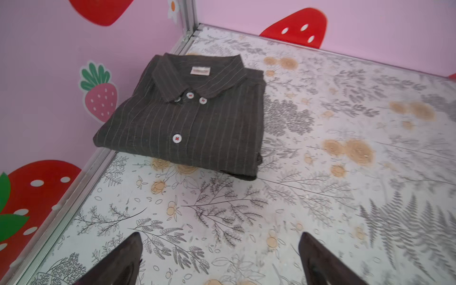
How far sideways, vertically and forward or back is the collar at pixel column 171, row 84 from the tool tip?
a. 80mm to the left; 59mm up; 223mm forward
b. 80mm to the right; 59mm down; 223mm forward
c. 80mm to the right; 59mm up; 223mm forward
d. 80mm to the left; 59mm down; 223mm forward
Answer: a
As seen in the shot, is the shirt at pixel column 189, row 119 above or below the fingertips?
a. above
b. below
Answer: a
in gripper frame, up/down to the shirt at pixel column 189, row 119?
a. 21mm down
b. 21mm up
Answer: b
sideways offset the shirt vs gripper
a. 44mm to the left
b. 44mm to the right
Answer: a
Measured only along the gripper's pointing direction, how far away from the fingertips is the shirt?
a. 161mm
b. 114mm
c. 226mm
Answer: a
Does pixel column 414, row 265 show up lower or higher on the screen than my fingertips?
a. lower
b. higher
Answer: a
